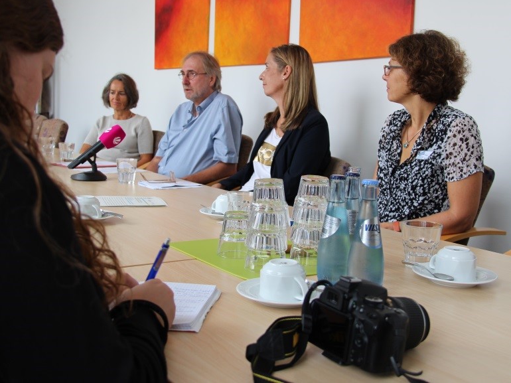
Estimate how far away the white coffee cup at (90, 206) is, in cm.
166.7
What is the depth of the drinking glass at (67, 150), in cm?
351.2
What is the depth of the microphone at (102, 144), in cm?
260.2
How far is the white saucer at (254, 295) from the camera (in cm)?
104.6
